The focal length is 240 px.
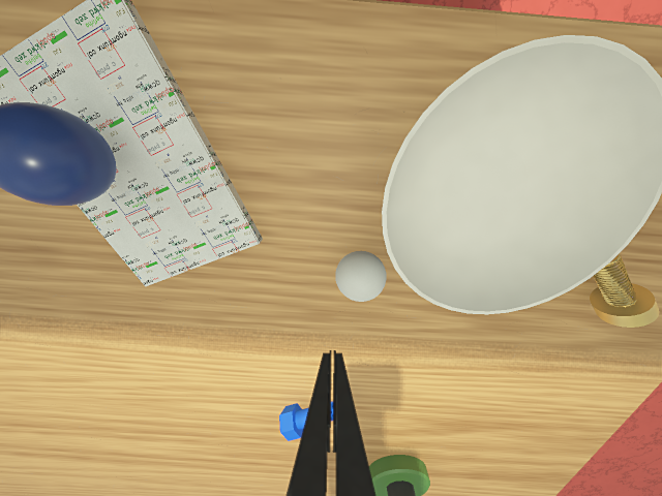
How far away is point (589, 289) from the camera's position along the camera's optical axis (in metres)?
0.236

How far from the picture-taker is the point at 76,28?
149 mm

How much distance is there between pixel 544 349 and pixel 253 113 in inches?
14.60

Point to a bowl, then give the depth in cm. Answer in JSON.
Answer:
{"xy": [527, 175], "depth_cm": 18.8}

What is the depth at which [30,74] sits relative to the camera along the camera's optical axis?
0.522 feet

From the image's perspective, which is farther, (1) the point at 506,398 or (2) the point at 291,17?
(1) the point at 506,398

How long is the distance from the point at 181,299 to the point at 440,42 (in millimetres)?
302

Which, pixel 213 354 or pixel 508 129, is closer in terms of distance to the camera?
pixel 508 129

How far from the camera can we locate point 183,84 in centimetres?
17.0

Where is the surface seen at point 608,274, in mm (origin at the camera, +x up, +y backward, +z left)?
(-22, -199, -227)

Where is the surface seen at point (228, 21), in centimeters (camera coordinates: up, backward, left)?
(14.5, -15.5, 6.6)

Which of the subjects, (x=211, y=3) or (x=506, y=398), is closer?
(x=211, y=3)

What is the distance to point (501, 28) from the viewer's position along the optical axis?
0.509 ft

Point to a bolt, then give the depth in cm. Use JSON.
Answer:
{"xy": [294, 421], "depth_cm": 29.0}

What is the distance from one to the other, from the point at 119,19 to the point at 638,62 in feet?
0.945

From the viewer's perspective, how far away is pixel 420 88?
16.9 cm

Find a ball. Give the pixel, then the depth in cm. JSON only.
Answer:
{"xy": [360, 276], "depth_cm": 18.6}

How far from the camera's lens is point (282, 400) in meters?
0.309

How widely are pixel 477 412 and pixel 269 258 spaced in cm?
33.2

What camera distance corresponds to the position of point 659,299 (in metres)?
0.239

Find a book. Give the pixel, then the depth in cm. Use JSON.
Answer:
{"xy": [147, 133], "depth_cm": 17.3}
